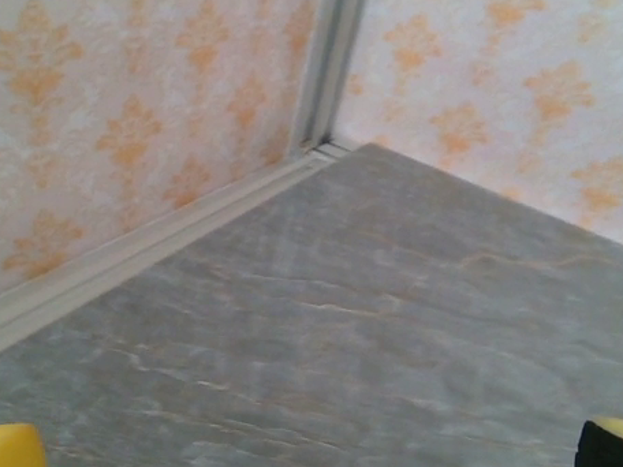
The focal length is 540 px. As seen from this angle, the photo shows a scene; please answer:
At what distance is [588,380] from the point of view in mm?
304

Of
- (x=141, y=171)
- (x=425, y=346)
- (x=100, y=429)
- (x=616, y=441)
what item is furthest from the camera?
(x=141, y=171)

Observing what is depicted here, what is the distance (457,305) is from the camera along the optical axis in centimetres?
34.0

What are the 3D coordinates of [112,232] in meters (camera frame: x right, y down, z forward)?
(-0.145, 0.000, 0.388)

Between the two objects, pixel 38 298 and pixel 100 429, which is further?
pixel 38 298

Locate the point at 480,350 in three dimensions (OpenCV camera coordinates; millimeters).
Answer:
(96, 67, 305)

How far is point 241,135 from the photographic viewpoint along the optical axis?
1.622 ft

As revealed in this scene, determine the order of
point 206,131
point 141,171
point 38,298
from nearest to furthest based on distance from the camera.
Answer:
point 38,298 < point 141,171 < point 206,131

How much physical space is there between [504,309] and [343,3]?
335 millimetres

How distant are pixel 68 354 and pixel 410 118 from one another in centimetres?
42.4

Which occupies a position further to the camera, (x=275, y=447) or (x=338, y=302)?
(x=338, y=302)

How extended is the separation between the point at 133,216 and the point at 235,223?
9.1cm

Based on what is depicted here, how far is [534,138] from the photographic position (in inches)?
20.09

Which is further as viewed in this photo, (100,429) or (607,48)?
(607,48)

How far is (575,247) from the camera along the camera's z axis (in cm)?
45.3

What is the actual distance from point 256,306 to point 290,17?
0.986 feet

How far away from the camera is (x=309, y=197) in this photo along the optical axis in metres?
0.423

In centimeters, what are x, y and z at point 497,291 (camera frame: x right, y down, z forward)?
(12.6, 3.9, 36.4)

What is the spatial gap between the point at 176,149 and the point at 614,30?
37.2cm

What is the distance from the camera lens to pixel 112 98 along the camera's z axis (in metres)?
0.340

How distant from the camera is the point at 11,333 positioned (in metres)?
0.242

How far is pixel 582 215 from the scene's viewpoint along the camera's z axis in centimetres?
50.8

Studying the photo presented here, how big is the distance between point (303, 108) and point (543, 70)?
0.232 meters
